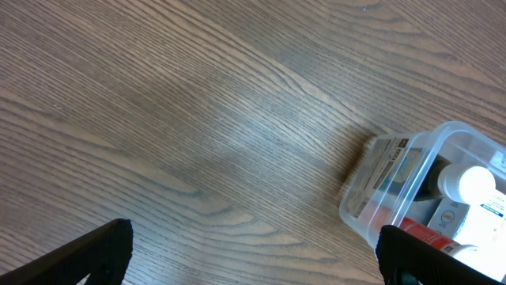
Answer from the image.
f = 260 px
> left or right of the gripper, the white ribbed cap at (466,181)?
right
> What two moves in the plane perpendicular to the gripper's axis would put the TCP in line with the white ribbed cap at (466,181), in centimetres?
right 15.7 cm, down 3.5 cm
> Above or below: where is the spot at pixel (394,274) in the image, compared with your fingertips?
below
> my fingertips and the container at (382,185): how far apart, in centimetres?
17.9 cm
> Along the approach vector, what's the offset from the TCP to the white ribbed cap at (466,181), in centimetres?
8.5 cm
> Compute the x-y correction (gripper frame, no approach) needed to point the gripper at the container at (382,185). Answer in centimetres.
right 11.7 cm, down 6.4 cm
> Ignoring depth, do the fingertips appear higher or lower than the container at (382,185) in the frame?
lower
